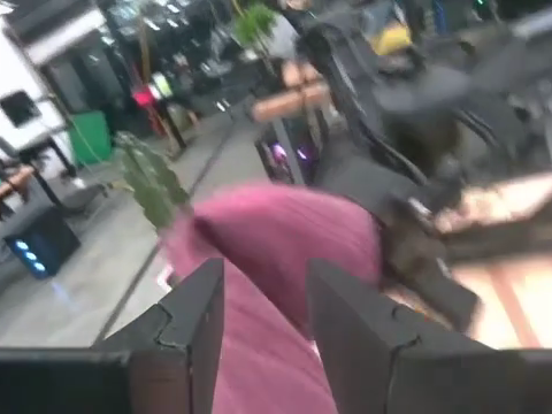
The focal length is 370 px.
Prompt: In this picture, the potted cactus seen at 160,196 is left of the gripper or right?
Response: Left

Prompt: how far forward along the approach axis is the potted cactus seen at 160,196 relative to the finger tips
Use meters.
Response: Approximately 0.379 m

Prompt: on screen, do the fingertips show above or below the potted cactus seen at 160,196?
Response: Below

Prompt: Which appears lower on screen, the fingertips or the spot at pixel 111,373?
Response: The spot at pixel 111,373

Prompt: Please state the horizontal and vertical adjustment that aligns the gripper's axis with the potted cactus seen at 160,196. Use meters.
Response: 0.110 m left, 0.097 m down

